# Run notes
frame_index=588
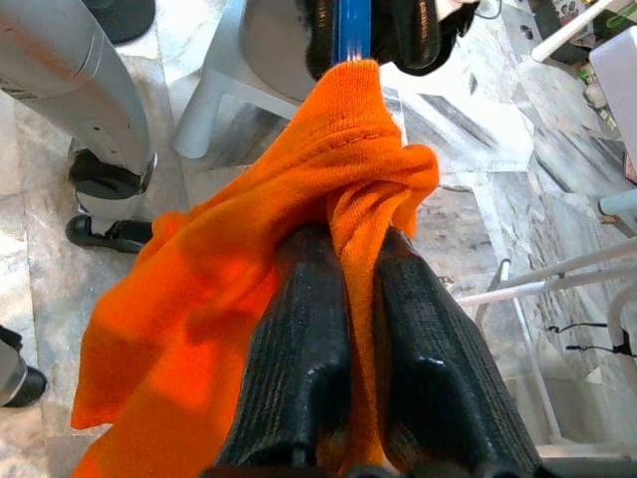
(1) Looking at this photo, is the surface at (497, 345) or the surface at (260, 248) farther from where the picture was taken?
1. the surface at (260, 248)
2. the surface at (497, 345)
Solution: 2. the surface at (497, 345)
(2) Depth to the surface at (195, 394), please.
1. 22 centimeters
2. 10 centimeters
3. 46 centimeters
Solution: 2. 10 centimeters
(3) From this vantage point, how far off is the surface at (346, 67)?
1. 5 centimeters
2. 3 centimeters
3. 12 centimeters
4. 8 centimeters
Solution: 4. 8 centimeters
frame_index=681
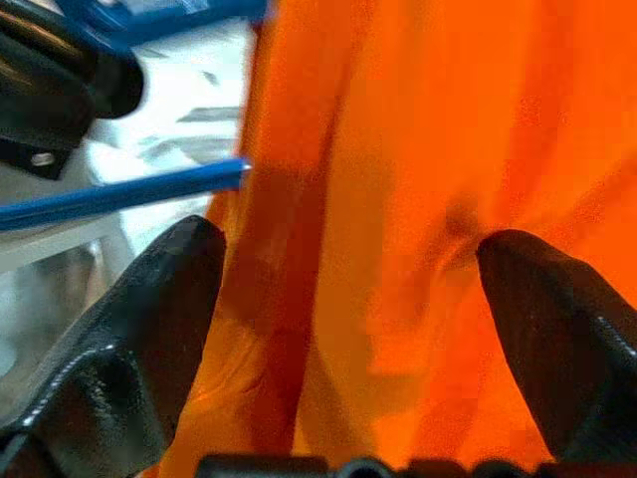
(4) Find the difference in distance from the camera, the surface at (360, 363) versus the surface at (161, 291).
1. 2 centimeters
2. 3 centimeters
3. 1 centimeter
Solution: 2. 3 centimeters
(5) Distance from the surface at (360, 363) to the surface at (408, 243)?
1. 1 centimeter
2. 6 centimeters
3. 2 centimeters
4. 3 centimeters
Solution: 4. 3 centimeters
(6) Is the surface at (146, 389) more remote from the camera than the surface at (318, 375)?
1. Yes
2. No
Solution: 2. No
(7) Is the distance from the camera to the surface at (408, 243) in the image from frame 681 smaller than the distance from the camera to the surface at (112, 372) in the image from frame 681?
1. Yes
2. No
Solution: 2. No
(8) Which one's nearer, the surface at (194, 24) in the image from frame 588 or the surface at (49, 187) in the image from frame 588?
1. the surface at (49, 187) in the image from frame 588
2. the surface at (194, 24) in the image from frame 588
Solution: 1. the surface at (49, 187) in the image from frame 588
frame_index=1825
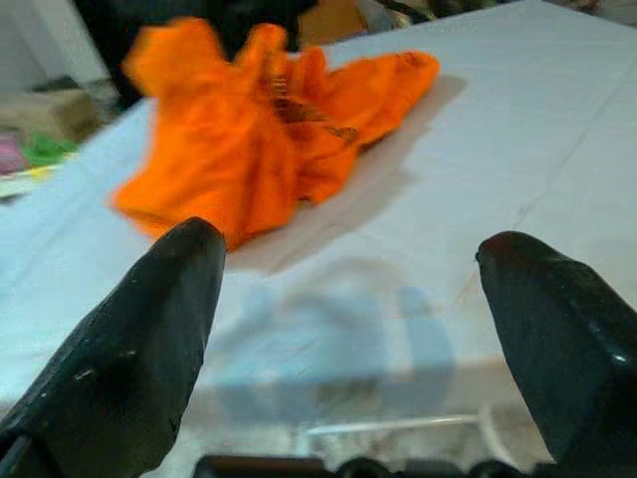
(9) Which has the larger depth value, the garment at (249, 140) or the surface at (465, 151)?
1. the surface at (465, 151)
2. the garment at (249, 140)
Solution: 1. the surface at (465, 151)
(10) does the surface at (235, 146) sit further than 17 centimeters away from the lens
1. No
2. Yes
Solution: 2. Yes
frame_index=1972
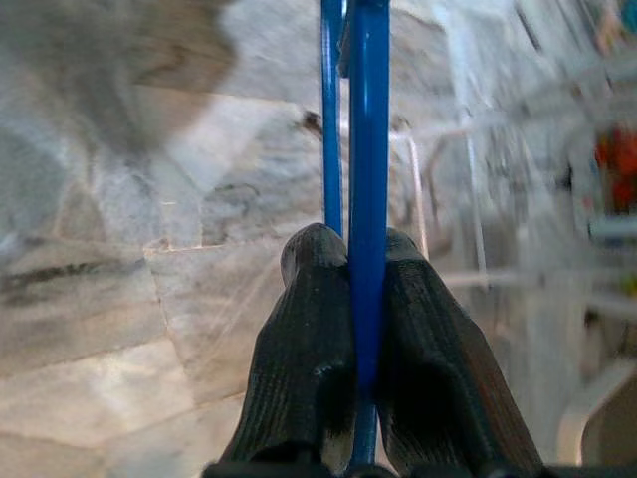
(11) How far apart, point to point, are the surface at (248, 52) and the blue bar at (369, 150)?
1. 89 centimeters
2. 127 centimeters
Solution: 1. 89 centimeters
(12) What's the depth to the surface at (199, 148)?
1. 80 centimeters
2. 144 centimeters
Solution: 1. 80 centimeters
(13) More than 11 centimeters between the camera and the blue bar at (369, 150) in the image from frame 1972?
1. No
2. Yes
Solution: 1. No
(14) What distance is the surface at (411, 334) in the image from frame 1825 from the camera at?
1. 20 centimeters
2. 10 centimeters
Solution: 1. 20 centimeters
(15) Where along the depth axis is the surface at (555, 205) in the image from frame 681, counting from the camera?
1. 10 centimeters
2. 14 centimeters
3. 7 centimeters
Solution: 1. 10 centimeters
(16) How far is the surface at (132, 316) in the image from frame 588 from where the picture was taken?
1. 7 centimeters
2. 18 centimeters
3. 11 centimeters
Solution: 3. 11 centimeters
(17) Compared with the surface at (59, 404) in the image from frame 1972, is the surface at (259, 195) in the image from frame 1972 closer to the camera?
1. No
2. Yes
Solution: 1. No
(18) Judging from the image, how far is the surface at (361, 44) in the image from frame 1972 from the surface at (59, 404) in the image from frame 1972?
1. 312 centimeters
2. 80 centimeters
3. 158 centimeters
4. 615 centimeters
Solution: 2. 80 centimeters
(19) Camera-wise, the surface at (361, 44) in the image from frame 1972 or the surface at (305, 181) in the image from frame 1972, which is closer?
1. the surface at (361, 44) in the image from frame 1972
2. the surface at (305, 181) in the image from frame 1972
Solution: 1. the surface at (361, 44) in the image from frame 1972
